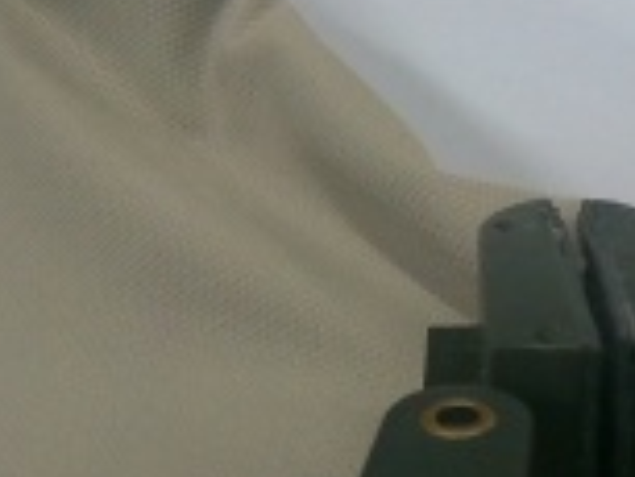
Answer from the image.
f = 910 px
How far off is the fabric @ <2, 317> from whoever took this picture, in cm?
17.6 cm.
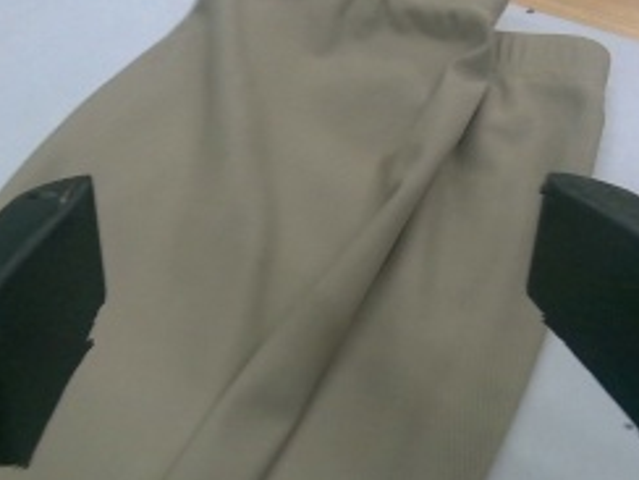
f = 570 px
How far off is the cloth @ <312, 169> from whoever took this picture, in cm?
20.2 cm.
